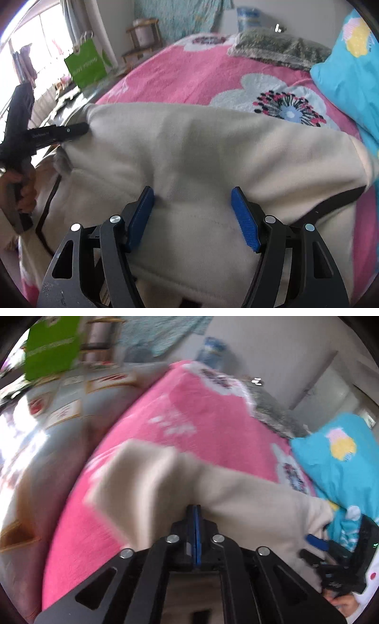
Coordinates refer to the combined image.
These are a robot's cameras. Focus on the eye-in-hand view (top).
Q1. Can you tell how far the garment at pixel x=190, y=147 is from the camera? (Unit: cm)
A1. 13.5

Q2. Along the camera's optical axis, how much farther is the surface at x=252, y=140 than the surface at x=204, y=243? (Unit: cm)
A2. 3.6

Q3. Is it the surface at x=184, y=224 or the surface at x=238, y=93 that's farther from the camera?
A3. surface at x=238, y=93

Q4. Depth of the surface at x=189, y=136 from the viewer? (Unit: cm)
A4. 13.9

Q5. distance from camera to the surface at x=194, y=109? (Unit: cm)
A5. 15.7

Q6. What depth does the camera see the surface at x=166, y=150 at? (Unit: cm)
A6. 13.8

